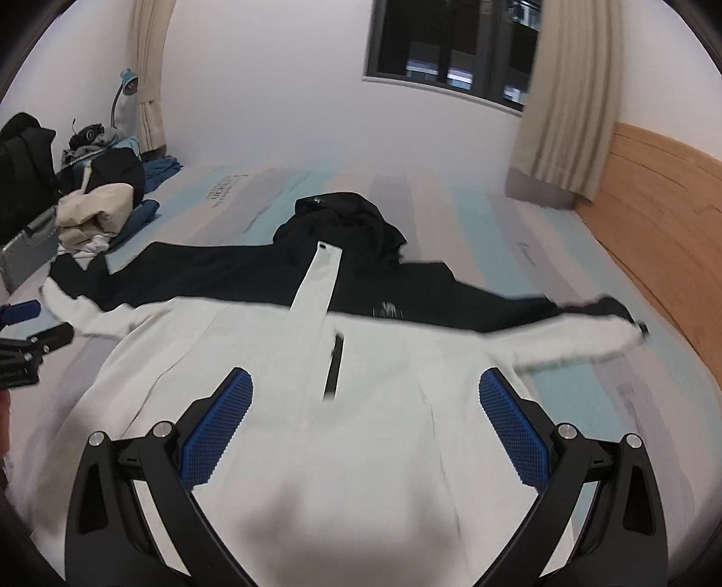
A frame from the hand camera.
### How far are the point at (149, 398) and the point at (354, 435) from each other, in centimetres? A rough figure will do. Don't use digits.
twenty-four centimetres

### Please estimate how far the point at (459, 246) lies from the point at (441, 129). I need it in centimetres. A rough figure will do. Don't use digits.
fifty-seven centimetres

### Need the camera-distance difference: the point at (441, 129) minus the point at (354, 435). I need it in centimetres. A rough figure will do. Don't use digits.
sixty-seven centimetres

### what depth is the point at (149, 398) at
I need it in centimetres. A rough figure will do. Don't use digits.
twenty-three centimetres

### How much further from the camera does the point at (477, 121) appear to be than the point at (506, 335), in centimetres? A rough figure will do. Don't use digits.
forty-nine centimetres

